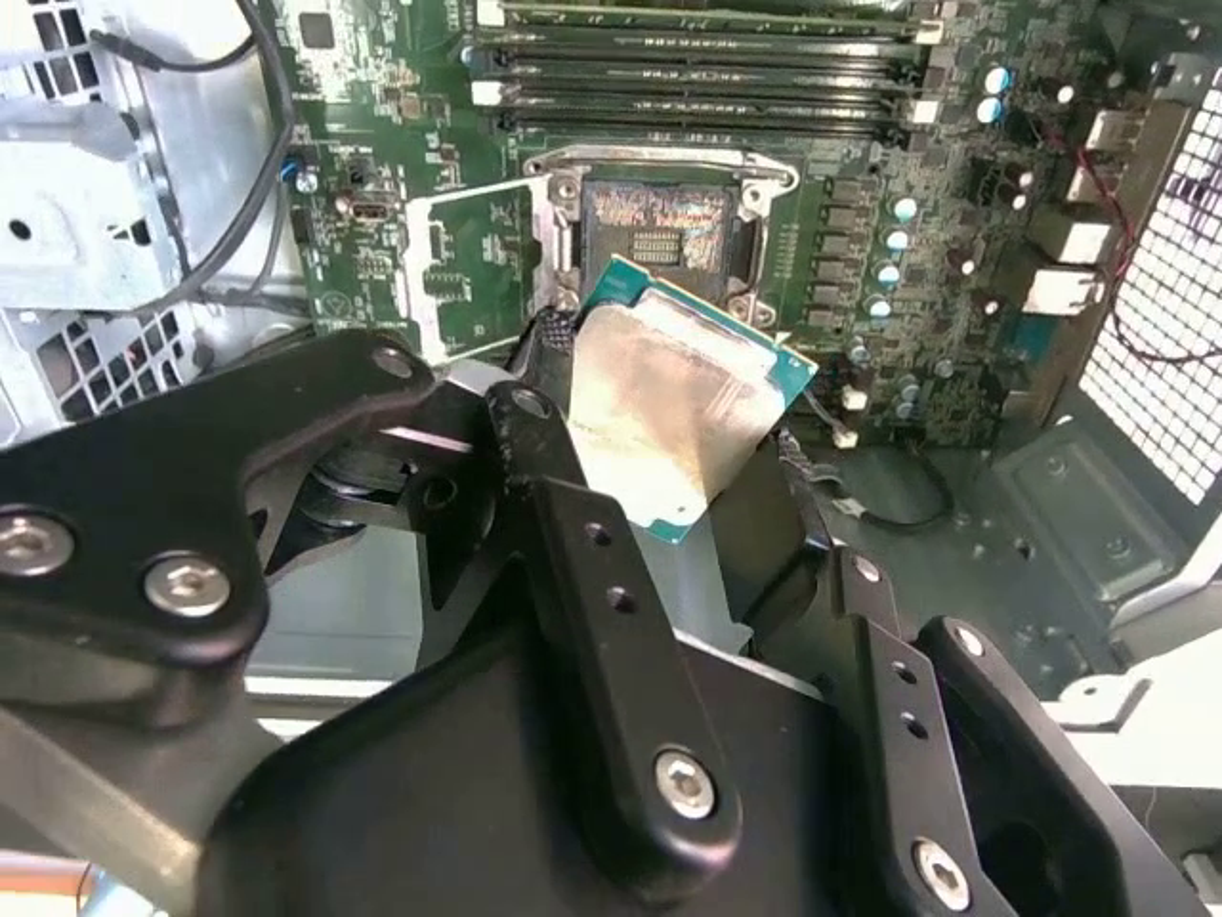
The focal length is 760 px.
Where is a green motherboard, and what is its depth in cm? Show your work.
Pixel: (833, 170)
Endpoints: (293, 223), (1028, 223)
Apparent size = 1028 - 293 = 735 px
Real size ≈ 28.4 cm
Depth = focal length * real size / apparent size = 760 * 28.4 / 735 = 29.4 cm
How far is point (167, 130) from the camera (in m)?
0.290
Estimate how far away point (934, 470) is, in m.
0.329
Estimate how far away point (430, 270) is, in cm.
30.7
